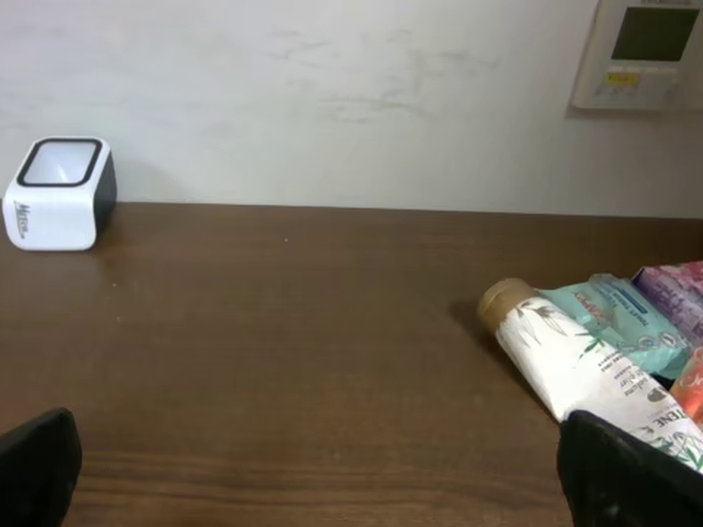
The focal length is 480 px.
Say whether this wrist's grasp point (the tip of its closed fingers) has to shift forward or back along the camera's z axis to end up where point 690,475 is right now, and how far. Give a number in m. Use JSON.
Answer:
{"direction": "back", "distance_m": 0.024}

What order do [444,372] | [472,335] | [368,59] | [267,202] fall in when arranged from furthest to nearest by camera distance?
[267,202] → [368,59] → [472,335] → [444,372]

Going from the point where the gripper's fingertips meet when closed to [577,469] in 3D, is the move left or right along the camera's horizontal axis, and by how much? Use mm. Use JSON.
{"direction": "right", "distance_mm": 50}

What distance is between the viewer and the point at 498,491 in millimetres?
283

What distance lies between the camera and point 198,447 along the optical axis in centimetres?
28.6

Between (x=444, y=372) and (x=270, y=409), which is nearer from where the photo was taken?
(x=270, y=409)

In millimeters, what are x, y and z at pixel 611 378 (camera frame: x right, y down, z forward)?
(168, 75, 322)

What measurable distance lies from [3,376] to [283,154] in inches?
15.52

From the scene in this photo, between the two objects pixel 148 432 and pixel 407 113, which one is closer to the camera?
pixel 148 432

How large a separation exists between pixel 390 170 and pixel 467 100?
126 mm

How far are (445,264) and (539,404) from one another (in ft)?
0.662

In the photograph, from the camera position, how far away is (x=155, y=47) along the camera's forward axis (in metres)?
0.526

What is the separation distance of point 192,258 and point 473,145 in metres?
0.379

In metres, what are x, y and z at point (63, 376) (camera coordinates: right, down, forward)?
(-0.206, 0.081, 0.322)

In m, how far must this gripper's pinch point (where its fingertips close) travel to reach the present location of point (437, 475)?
0.221

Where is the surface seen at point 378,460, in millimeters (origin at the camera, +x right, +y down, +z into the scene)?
(16, 120, 292)

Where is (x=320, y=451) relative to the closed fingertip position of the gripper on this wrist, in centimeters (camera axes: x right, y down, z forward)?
(-1.2, 8.2, 19.9)

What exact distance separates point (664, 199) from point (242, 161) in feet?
1.910

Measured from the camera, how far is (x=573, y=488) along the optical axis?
0.304ft

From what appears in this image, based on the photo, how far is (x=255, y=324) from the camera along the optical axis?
39.9 centimetres

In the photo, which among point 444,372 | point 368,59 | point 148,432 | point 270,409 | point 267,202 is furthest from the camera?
point 267,202

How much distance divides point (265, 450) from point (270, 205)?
383 mm

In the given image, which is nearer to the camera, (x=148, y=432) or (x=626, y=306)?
(x=148, y=432)

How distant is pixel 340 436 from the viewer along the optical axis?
0.305 metres

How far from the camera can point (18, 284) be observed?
1.361 feet

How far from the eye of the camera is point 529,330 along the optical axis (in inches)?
14.04

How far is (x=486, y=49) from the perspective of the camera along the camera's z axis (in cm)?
56.8
